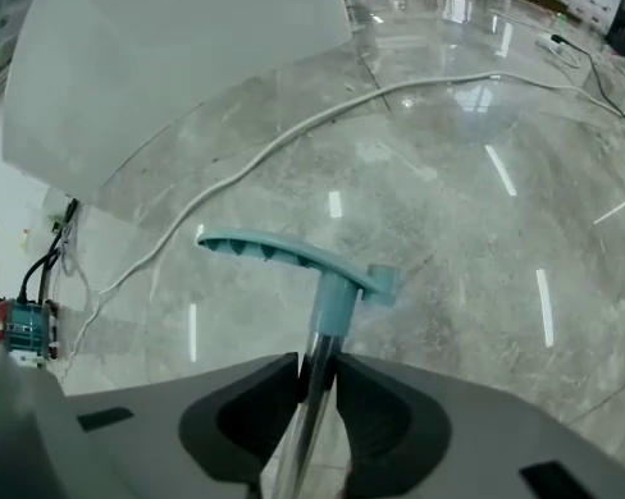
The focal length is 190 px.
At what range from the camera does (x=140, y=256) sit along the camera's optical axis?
0.31m

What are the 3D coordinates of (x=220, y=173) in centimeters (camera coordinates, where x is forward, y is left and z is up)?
(29.0, 14.7, 12.4)

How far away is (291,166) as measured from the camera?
24.4 cm

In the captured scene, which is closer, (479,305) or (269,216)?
(479,305)

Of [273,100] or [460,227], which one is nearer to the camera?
[460,227]

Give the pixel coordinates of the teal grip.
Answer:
(288,256)

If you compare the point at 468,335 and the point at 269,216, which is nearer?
the point at 468,335

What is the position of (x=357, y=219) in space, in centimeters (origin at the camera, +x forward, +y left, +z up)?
(19.4, -4.6, 3.1)

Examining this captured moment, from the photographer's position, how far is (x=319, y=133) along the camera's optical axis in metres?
0.25

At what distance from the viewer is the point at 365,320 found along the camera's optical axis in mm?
162

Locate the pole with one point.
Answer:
(304, 429)

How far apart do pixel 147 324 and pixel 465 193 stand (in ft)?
1.55

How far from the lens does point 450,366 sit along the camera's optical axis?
0.414 feet

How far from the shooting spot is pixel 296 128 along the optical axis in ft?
0.84

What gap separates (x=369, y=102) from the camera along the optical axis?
0.25 meters

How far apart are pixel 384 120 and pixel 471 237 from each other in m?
0.18

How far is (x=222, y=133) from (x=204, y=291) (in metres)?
0.30

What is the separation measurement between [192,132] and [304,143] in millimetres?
336

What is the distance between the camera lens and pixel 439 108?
20.9cm
